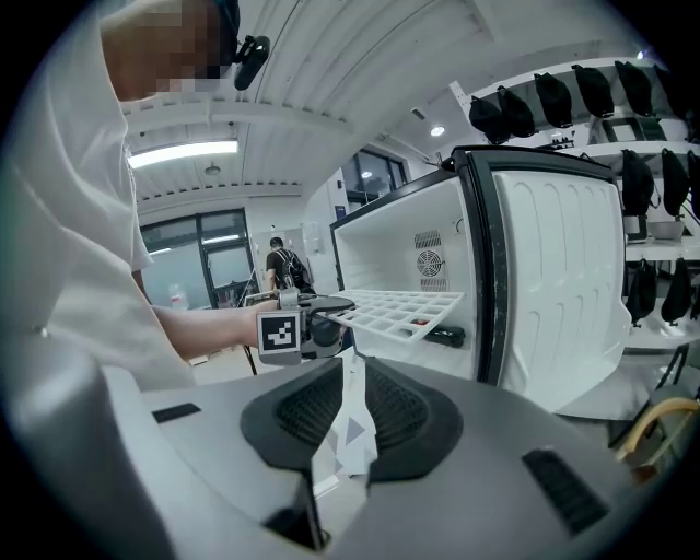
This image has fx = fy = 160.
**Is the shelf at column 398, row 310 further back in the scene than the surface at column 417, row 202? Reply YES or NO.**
NO

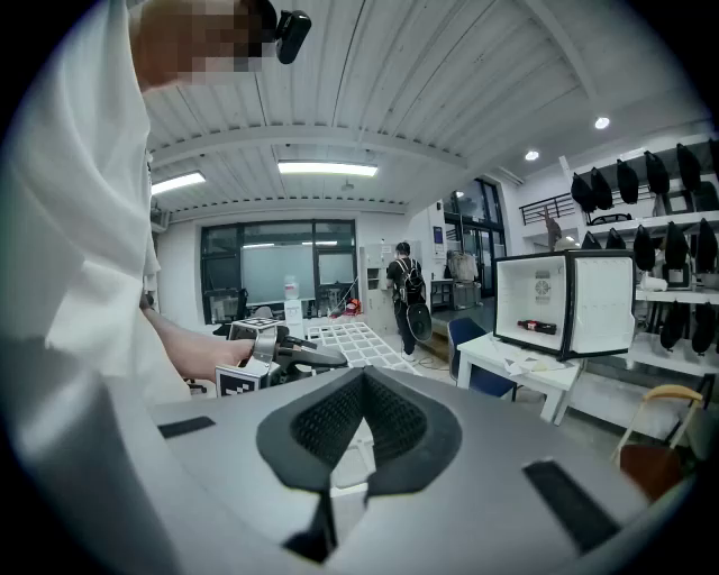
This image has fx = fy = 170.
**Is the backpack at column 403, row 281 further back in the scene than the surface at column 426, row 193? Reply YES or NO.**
NO

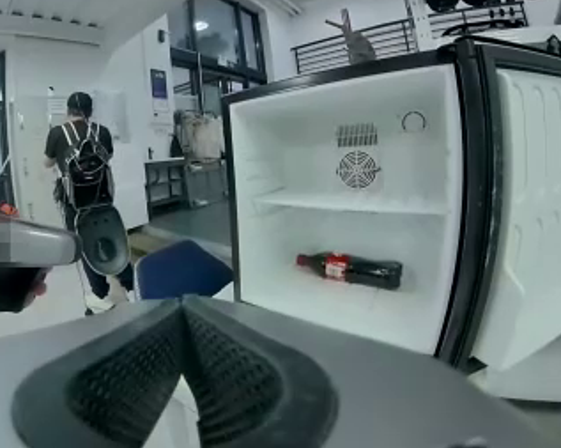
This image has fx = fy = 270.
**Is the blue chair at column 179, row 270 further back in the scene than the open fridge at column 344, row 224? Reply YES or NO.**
YES

